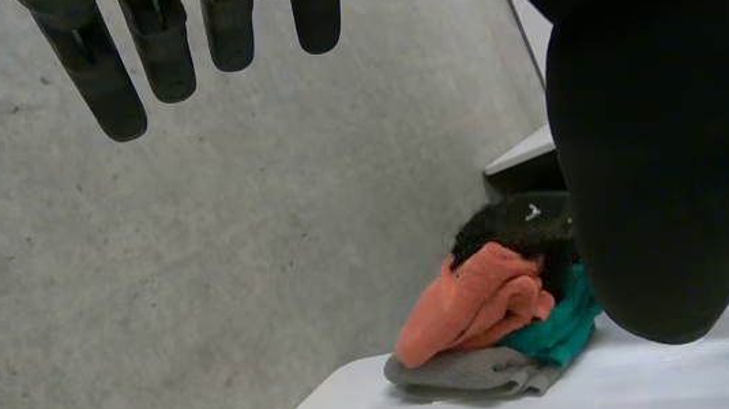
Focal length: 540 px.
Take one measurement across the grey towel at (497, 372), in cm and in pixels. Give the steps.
True size: about 21.3 cm
Endpoints: (390, 381), (558, 368)
Size in pixels = sqrt((558 - 390)^2 + (381 - 368)^2) = 169 px
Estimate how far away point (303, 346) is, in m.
0.94
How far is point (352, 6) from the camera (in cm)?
137.3
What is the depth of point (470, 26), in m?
2.00
